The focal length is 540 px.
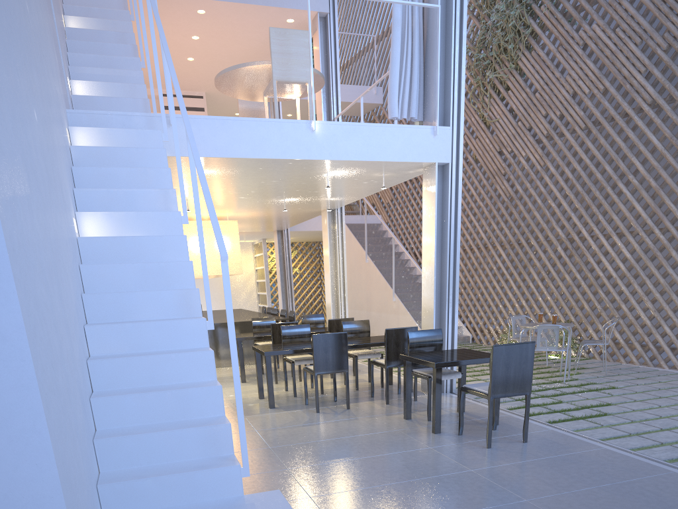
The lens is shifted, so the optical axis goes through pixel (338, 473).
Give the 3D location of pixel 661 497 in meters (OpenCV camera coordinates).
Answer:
(0.99, 0.07, 1.68)

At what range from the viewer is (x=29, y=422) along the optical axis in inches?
35.1

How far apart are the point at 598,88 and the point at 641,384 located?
2.25 metres

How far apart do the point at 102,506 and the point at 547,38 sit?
4903 millimetres

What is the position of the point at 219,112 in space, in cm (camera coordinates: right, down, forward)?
(-139, -419, 633)

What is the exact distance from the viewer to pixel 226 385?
3.86 m

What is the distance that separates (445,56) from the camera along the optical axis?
277cm

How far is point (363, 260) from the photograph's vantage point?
616cm

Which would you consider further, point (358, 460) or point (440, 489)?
point (358, 460)

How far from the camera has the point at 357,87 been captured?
6145 millimetres

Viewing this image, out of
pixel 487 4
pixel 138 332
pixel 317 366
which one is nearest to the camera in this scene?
pixel 138 332

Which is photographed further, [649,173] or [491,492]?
[649,173]

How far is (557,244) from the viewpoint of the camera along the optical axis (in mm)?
4408

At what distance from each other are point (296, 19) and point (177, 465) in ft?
14.3

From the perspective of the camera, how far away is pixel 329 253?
4628 mm

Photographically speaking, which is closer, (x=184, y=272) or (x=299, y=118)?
(x=184, y=272)

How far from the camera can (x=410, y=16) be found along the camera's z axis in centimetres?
270

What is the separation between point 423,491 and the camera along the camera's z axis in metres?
1.81

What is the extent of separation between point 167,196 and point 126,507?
53.2 inches

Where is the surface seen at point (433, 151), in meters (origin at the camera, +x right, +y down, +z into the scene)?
(0.49, -1.67, 2.82)

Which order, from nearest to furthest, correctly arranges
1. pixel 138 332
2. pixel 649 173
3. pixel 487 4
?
pixel 138 332
pixel 649 173
pixel 487 4

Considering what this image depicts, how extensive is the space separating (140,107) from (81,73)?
0.40 meters

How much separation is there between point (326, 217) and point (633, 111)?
7.51 ft
